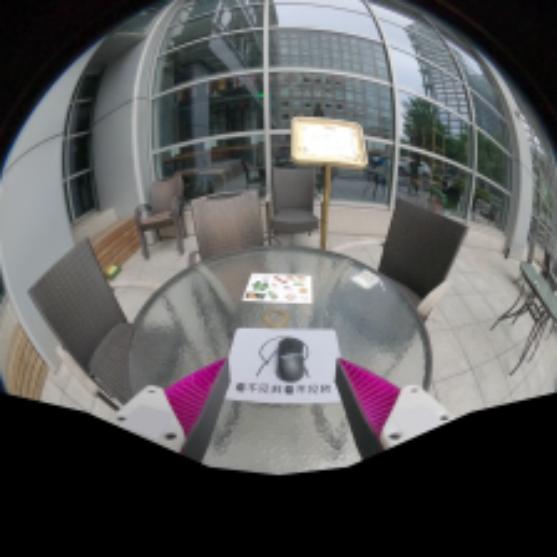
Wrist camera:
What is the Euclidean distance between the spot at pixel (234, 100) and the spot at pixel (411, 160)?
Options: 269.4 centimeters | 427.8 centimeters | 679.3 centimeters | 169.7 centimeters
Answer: 269.4 centimeters
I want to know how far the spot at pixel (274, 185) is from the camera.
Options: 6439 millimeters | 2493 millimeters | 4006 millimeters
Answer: 2493 millimeters
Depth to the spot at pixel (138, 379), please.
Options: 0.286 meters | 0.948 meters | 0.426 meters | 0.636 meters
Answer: 0.426 meters
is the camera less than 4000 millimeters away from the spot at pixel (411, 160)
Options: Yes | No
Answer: Yes
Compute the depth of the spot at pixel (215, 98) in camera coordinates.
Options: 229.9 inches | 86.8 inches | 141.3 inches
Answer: 86.8 inches
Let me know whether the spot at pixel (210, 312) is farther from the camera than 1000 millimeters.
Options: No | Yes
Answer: No
